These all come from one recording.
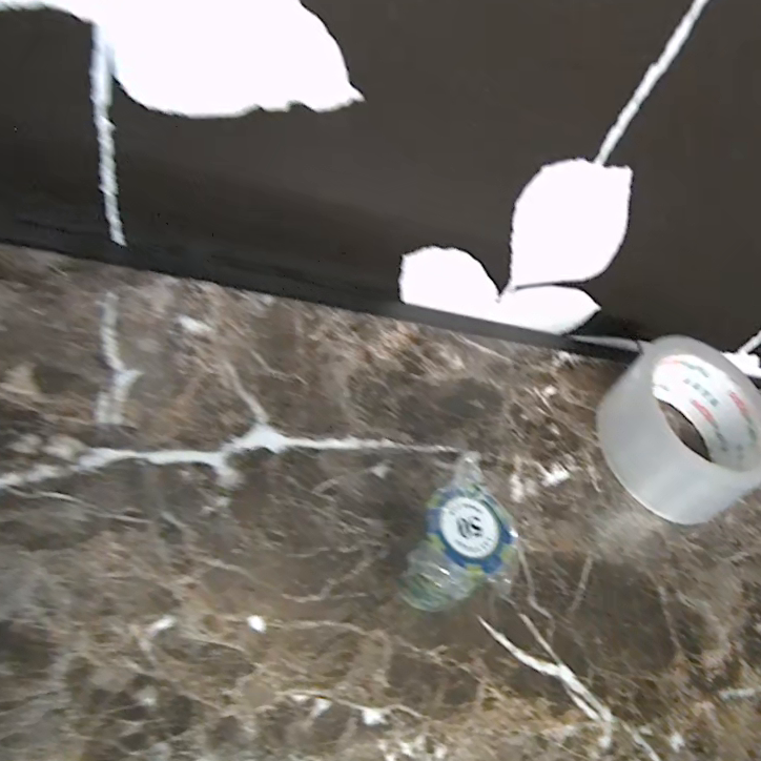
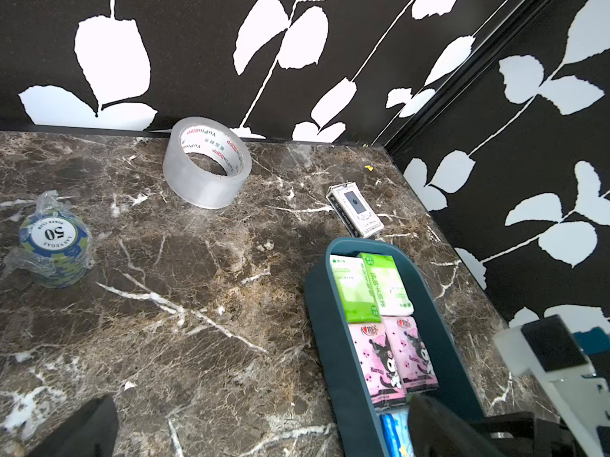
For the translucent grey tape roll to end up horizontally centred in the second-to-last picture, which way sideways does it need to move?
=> Left
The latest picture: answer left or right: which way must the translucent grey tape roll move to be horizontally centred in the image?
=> Right
